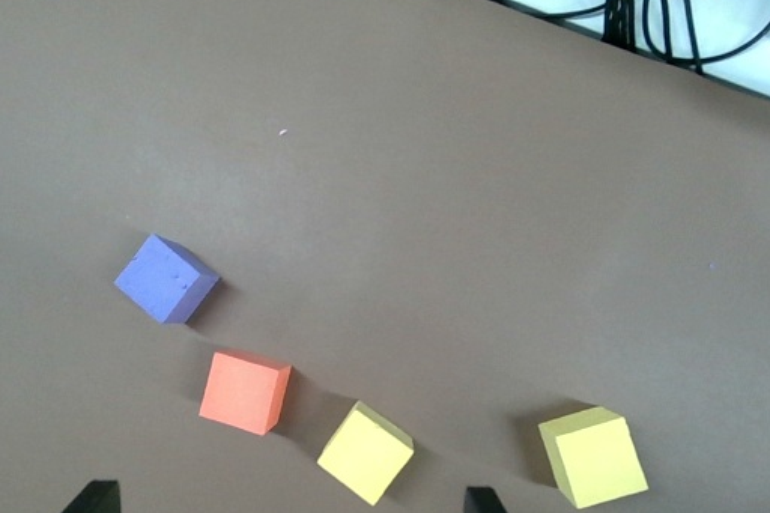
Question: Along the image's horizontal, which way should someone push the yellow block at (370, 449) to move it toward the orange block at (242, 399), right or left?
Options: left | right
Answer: left

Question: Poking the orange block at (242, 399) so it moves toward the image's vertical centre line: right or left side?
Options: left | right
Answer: left

